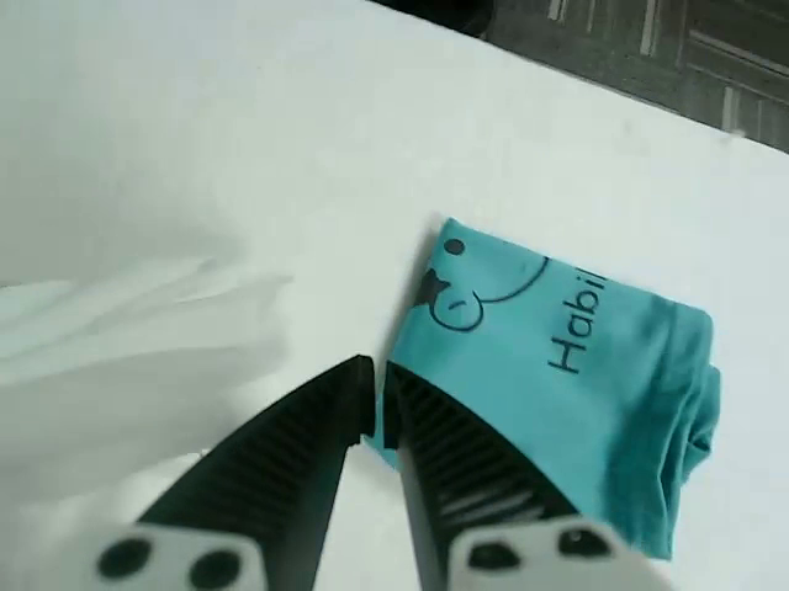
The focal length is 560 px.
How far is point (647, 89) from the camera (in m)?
1.095
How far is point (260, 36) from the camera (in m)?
0.314
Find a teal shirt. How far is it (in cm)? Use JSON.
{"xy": [587, 368], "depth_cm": 29.2}
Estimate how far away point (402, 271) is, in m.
0.304
